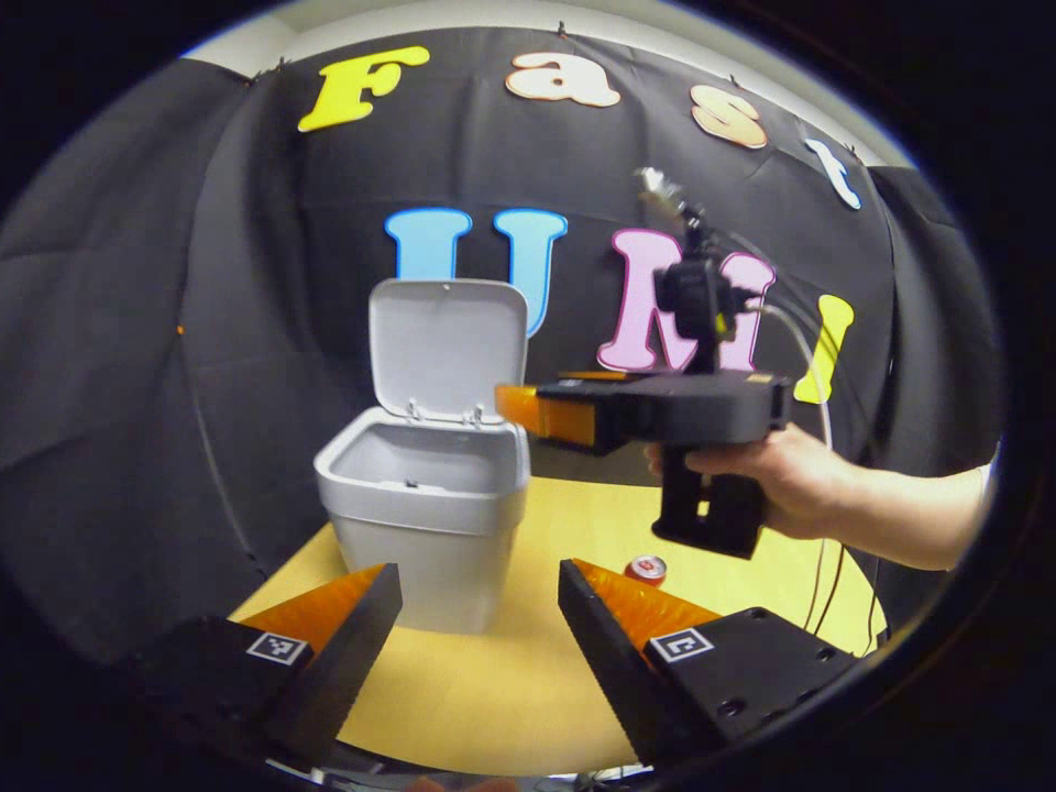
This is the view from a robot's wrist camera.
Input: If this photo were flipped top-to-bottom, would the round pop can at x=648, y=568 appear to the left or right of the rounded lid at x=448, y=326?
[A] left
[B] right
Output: [B]
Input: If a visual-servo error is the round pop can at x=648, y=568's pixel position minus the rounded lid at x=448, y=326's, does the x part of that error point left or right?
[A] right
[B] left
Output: [A]
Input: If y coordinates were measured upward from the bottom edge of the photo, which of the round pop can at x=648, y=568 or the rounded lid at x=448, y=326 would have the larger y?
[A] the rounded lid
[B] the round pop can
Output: [A]
